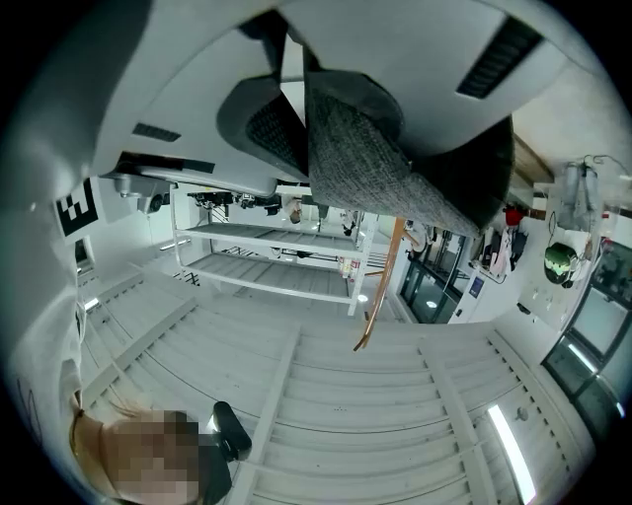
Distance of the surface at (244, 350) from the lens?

162cm

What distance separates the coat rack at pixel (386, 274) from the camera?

52cm

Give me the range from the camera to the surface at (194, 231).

123cm

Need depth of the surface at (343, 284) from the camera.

153cm

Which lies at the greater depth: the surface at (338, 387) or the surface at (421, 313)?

The surface at (421, 313)

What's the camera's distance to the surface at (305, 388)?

128cm

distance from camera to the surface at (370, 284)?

746cm

